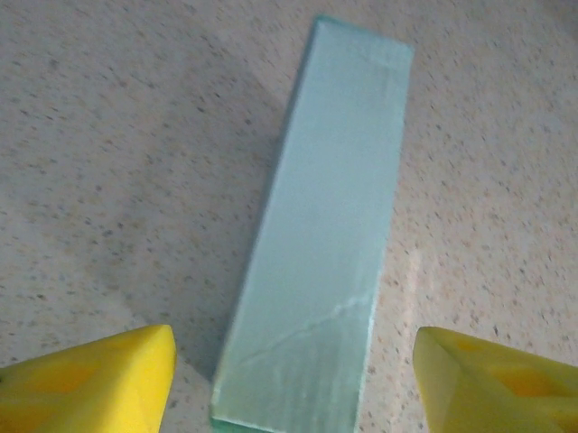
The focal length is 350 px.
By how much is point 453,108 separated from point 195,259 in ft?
0.742

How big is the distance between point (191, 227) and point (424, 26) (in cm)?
25.9

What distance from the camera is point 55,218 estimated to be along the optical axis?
194 mm

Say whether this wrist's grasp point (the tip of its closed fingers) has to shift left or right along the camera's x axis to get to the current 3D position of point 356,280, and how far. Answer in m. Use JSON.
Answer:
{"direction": "right", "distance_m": 0.020}

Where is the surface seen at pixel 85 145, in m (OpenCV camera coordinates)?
(-0.123, -0.043, 0.211)

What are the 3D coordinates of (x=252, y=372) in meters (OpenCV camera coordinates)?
(-0.010, 0.043, 0.096)

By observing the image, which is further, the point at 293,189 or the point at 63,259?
the point at 63,259

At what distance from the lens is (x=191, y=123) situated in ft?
0.750

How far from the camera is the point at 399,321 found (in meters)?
0.213

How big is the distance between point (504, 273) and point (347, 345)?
186 millimetres

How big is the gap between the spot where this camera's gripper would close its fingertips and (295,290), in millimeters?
17

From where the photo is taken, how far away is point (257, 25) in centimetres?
26.5

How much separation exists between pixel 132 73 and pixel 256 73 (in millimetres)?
84

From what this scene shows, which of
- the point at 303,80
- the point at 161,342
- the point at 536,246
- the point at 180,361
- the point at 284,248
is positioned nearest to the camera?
the point at 161,342

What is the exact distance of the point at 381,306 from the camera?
21.4 cm

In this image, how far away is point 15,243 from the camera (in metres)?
0.187

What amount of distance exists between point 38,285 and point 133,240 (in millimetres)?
51

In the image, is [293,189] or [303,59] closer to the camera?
[293,189]

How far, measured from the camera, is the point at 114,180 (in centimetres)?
20.7

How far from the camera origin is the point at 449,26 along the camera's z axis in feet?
0.999

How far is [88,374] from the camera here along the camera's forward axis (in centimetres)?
6.9

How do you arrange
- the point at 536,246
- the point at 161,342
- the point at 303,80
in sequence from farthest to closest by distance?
the point at 536,246 → the point at 303,80 → the point at 161,342

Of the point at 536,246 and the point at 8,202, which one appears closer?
the point at 8,202

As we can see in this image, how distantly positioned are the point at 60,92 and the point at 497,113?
31.9 centimetres

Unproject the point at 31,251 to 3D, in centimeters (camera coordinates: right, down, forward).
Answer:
(-13.8, 1.9, 18.7)

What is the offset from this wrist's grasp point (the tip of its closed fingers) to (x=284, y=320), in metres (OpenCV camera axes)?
(-0.003, -0.004, 0.009)

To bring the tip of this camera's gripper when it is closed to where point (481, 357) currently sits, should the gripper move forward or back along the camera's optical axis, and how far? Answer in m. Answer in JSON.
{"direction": "back", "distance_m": 0.021}
